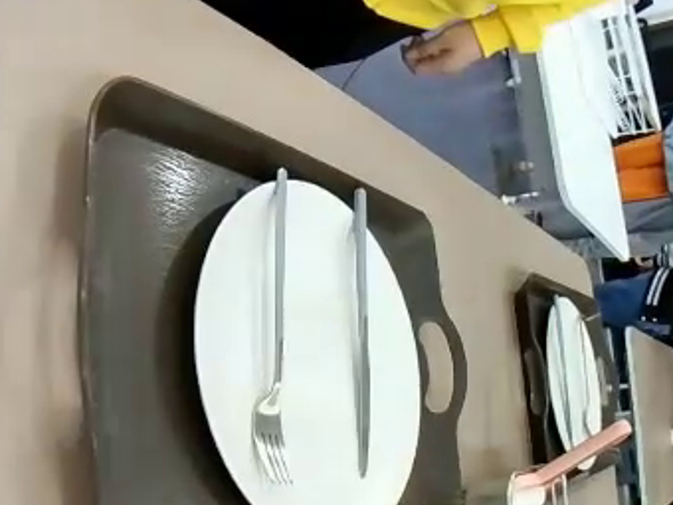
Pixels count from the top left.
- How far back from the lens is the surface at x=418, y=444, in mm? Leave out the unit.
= 605
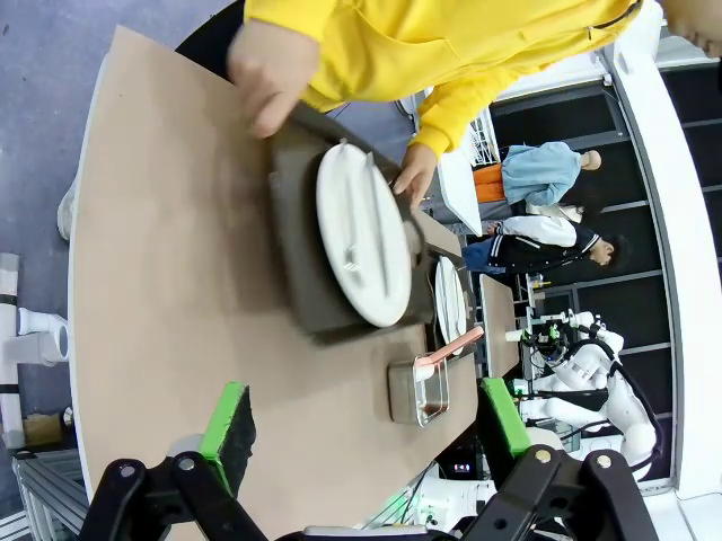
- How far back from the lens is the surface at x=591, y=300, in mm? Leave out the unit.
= 4168
